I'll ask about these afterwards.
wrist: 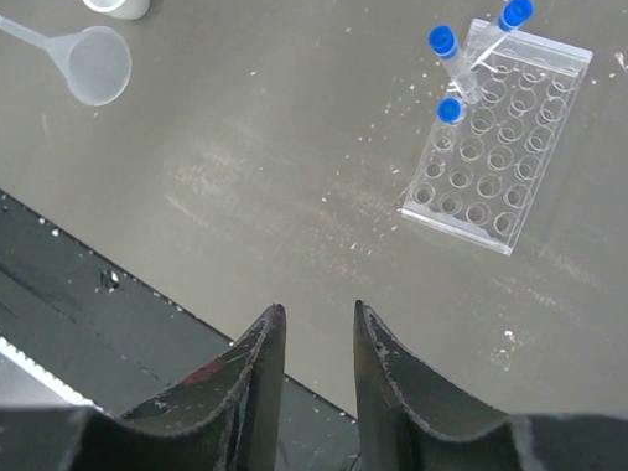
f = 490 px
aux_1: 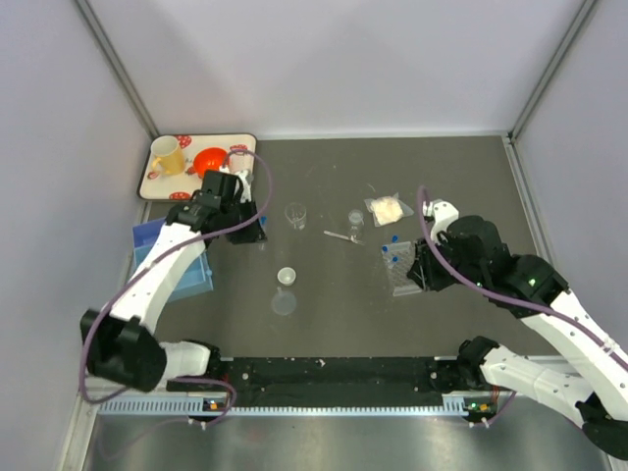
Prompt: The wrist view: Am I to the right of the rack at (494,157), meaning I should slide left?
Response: nope

